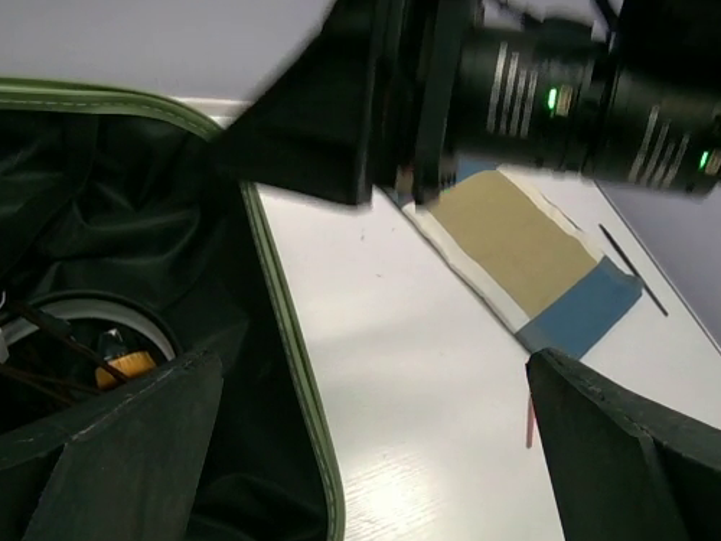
### How far is point column 61, row 230 away from point column 51, row 355 in centimeters? Just the number.
10.5

### Relative to the camera, is point column 51, row 355 farther off than point column 361, row 397? Return a boolean.
false

### Is point column 701, row 170 less than 27 centimetres from the camera? Return a boolean.
true

### Next: point column 597, row 433 or point column 61, row 230, which is closer to the camera?
point column 597, row 433

### I'd like the distance from the camera to point column 358, row 157. Use centimeters. Just the number.
20.7

### Please verify whether the lens is less than 39 centimetres from point column 492, row 182. Return a boolean.
false

### Measure how far point column 358, row 157 and point column 361, row 397 are from each other. Use centimeters. Just the number.
33.7

